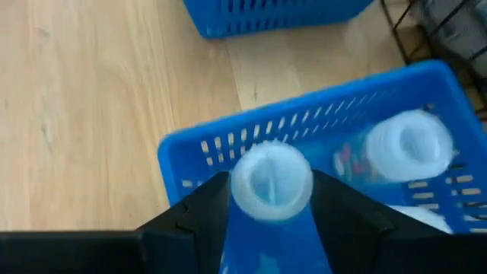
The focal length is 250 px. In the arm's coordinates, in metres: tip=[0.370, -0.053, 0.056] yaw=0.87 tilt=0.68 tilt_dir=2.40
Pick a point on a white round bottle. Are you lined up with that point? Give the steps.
White round bottle: at (270, 183)
Where the gripper would land if lowered straight down: (270, 180)
Gap right in the image ≈ -0.002 m
Gap up in the image ≈ -0.003 m
Image right, in the arm's axes = (cos(yaw), sin(yaw)) = (cos(0.87), sin(0.87)) = (0.645, 0.764)
Image up, in the arm's axes = (-sin(yaw), cos(yaw)) = (-0.764, 0.645)
Move = gap right × image right + gap up × image up = -0.002 × (0.645, 0.764) + (-0.003) × (-0.764, 0.645) = (0.001, -0.003) m
Goal = tip + move = (0.370, -0.053) + (0.001, -0.003) = (0.371, -0.056) m
Length of the move = √(0.001² + (-0.003)²) = 0.003 m
Lined up (within 0.02 m)? 0.003 < 0.02, so yes
